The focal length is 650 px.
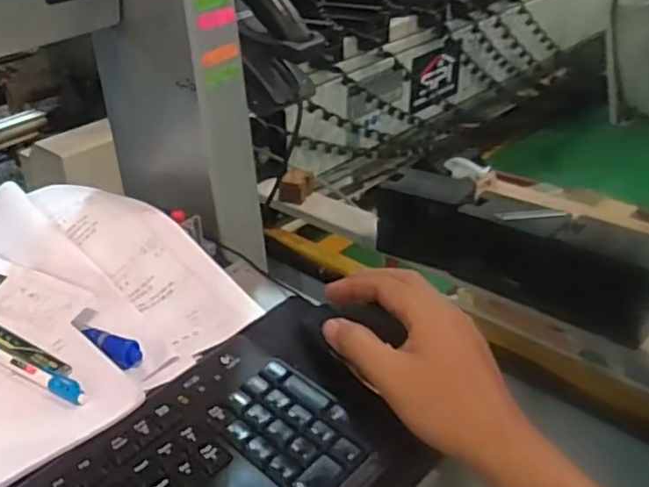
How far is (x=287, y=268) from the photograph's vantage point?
1.740 metres

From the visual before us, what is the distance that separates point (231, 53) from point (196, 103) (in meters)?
0.057

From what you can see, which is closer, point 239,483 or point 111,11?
point 239,483

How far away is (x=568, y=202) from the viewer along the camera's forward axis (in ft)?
5.051

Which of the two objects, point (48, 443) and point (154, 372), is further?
point (154, 372)

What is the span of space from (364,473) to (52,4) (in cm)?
46.6

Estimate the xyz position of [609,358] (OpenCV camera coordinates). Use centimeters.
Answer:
(54.8, 22.5, 152.7)

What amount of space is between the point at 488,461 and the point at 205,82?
1.267 ft

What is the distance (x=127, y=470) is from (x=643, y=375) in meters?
1.287

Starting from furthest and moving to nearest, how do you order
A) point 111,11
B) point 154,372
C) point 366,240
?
point 366,240 > point 111,11 > point 154,372

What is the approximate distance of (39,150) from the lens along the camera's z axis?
63.36 inches

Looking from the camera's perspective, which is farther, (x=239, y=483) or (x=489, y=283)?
(x=489, y=283)

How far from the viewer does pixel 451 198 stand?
1.206 metres

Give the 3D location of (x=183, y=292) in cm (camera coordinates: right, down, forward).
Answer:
(-12.9, 4.4, 57.1)

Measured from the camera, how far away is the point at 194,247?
59.1 cm

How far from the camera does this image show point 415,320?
46.2cm

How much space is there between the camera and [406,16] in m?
2.735

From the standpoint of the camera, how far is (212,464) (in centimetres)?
41.2

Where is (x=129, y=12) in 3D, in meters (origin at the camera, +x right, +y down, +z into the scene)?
(-0.197, -0.235, 0.612)

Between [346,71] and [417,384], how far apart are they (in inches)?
87.18

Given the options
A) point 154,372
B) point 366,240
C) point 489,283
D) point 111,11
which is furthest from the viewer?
point 366,240

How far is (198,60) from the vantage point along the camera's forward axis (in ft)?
1.912

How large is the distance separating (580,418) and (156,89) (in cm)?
103.3
